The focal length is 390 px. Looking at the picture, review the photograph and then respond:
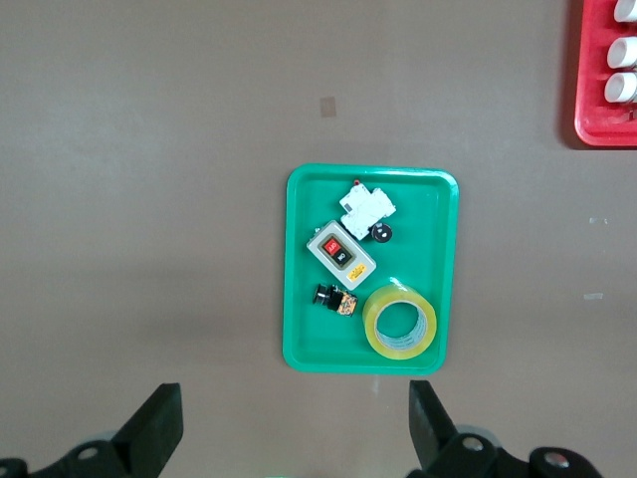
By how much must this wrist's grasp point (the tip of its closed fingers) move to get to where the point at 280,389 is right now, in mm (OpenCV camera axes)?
(-60, 187, 492)

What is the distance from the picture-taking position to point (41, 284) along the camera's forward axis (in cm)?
62.7

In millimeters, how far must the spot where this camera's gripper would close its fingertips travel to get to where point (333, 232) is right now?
413

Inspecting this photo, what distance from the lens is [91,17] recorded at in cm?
57.5

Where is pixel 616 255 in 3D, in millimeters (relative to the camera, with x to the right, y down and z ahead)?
(488, 20, 632)

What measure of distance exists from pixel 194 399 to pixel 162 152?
41.4 cm

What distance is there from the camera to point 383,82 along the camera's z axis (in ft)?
1.943

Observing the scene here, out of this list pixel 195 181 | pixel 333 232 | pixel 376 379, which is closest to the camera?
pixel 333 232

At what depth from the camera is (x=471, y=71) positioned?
1.941 feet

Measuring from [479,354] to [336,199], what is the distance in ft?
1.171

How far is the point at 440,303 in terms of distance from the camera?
0.616 metres

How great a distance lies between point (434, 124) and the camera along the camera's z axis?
60.2cm

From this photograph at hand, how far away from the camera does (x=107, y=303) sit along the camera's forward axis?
2.076 ft

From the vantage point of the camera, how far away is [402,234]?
62.1 cm

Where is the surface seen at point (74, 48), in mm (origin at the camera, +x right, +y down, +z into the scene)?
(-376, -296, 580)

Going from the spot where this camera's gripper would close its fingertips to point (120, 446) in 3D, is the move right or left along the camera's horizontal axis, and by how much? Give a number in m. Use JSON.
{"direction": "left", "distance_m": 0.049}

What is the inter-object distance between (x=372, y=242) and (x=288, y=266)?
0.141 metres

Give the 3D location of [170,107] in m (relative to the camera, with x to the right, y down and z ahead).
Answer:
(-0.233, -0.211, 0.593)

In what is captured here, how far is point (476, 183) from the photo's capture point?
0.615m

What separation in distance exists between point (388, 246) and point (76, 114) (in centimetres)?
53.1

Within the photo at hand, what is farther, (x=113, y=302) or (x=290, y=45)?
(x=113, y=302)

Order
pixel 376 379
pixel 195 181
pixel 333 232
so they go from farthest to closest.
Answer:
pixel 376 379
pixel 195 181
pixel 333 232

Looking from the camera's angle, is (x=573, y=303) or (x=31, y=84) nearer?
(x=31, y=84)

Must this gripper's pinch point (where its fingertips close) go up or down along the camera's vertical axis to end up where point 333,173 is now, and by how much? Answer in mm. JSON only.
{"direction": "up", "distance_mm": 168}

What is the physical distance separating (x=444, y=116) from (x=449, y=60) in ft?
0.274

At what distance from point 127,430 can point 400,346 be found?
541mm
